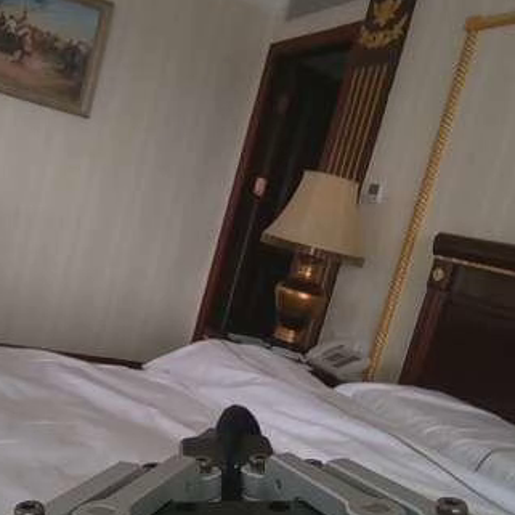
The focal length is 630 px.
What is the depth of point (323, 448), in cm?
117.6
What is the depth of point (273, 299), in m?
3.774
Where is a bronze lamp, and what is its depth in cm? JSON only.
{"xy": [316, 225], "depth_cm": 246.0}
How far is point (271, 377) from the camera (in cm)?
145.7
